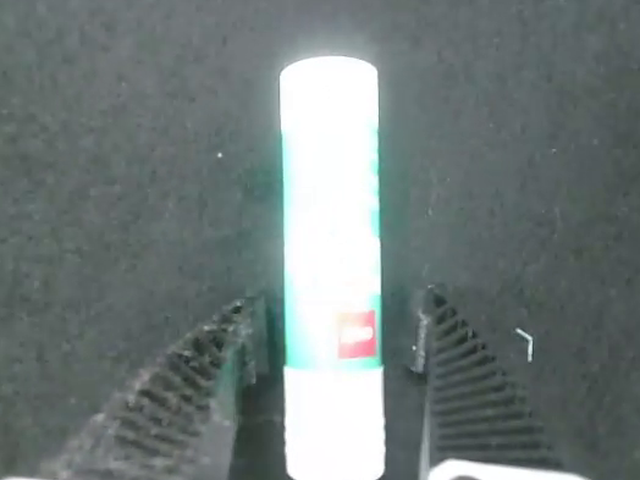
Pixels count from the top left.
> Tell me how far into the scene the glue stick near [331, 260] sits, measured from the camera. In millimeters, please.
It's 113 mm away.
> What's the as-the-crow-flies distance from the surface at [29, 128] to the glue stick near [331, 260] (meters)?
Roughly 0.07 m in a straight line.
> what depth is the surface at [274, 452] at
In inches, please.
It's 5 in away.
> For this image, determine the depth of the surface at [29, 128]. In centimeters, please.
Estimated at 12 cm.
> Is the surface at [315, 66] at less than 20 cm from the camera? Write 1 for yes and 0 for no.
1
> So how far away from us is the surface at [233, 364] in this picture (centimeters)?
I'd estimate 11 cm.
